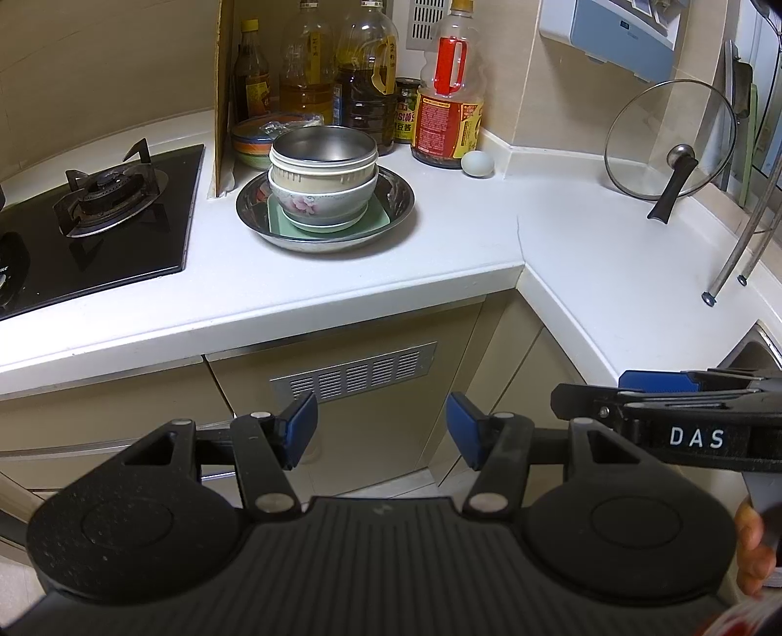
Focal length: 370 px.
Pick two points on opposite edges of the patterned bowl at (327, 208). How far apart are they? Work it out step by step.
Real size: about 10.2 cm
Edges: (275, 196), (370, 197)
Size in pixels = sqrt((370 - 275)^2 + (197 - 196)^2) = 95 px
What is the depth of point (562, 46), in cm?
42.0
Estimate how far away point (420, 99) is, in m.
0.517
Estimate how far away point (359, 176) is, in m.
0.352
